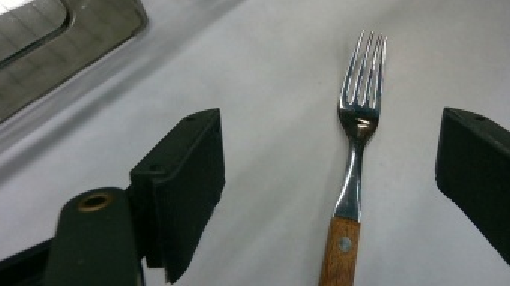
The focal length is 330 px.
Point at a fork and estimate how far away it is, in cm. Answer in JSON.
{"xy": [360, 95], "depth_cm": 18.7}
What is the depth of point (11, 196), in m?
0.140
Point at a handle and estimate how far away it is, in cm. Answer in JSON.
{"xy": [342, 238], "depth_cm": 14.1}
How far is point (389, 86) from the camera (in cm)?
19.4
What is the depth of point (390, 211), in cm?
16.1
